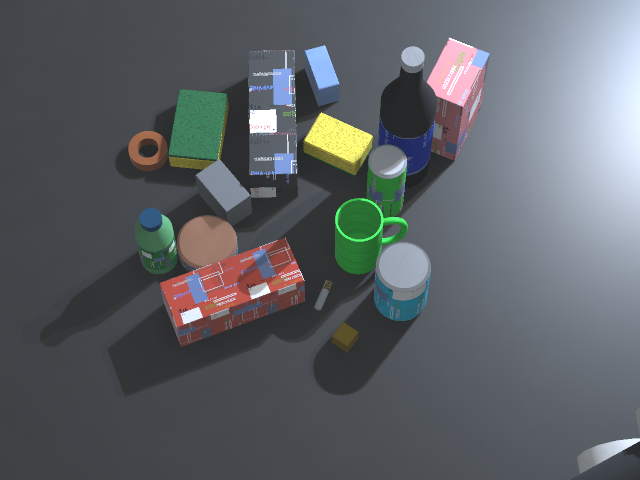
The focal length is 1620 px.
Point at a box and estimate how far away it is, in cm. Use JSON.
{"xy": [233, 291], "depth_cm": 220.3}
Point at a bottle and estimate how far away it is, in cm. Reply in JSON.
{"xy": [409, 115], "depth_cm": 217.0}
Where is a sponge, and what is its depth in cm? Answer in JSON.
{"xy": [198, 129], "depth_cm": 235.0}
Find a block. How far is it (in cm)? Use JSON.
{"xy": [345, 337], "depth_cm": 222.3}
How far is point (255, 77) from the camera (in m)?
2.346
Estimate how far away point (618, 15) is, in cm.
247.4
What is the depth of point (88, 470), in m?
2.172
